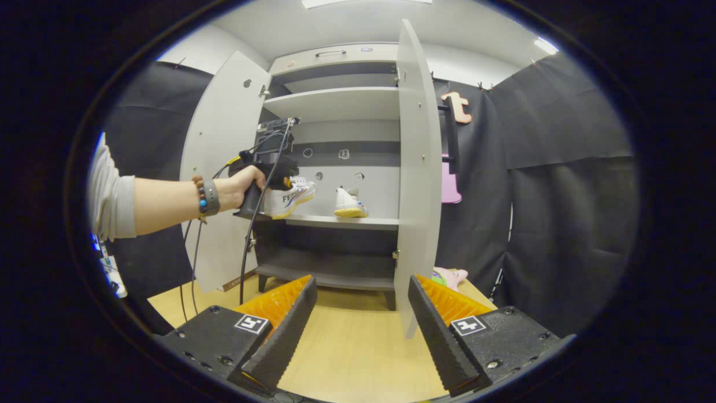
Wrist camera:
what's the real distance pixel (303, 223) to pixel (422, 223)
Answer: It's about 610 millimetres.
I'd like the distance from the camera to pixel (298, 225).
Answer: I'd say 773 millimetres.
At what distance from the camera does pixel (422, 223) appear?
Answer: Looks like 250 millimetres.
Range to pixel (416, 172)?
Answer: Close to 299 millimetres.
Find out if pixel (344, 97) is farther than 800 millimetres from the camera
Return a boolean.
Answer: false
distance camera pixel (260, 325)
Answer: It's roughly 61 millimetres from the lens.
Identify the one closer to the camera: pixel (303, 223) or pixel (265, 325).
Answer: Pixel (265, 325), I think.
